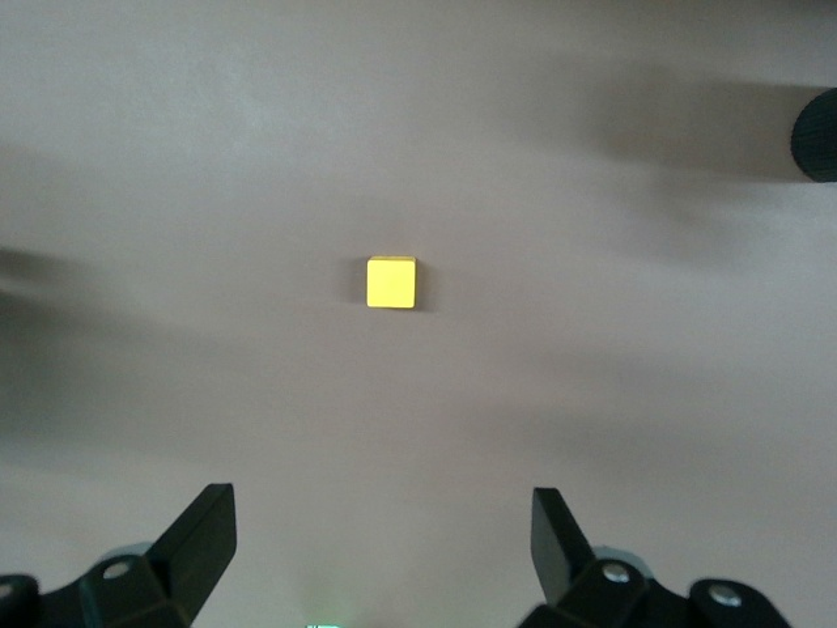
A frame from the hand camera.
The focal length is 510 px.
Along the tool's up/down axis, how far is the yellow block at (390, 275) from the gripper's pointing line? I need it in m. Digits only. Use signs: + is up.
0.059
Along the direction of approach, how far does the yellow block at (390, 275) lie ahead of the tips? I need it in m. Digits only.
0.373
